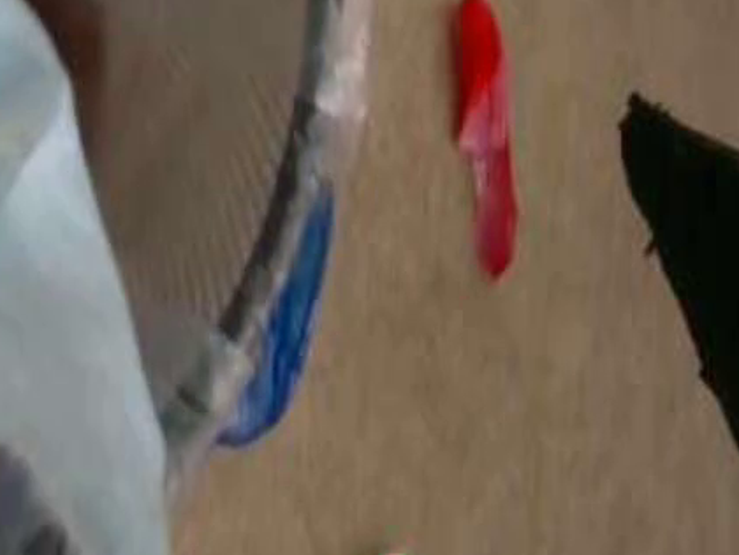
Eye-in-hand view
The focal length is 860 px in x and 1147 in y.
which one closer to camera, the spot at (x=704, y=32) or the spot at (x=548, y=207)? the spot at (x=548, y=207)
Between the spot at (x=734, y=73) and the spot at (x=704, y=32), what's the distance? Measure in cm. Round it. 10 centimeters
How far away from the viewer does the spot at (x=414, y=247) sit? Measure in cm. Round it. 86 centimeters
